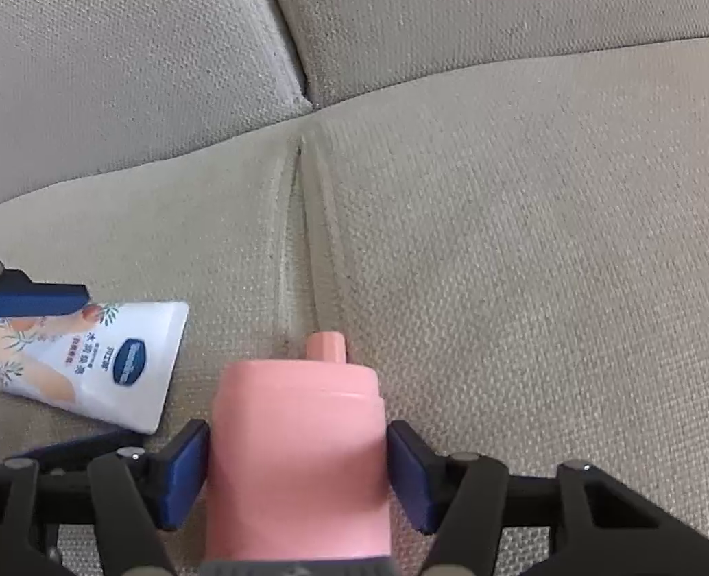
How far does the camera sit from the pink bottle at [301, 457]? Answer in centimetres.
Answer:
11.8
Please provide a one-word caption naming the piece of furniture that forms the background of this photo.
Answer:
Sofa
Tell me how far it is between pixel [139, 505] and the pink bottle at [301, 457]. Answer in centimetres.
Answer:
5.2
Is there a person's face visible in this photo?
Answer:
No, there is not.
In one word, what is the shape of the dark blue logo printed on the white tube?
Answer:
Oval
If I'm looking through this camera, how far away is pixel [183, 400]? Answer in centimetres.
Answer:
18.7
